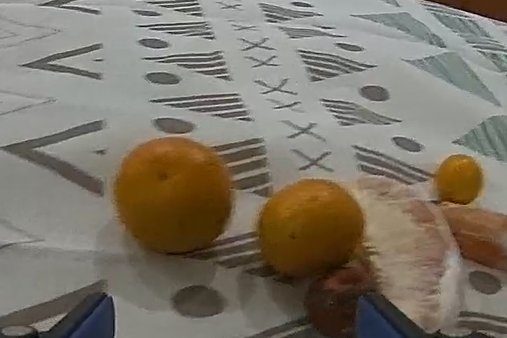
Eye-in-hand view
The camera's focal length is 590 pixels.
Input: How broad is the small orange fruit seen at <172, 187>? Reply in plain English.
Output: The small orange fruit seen at <172, 187> is approximately 4.1 cm in width.
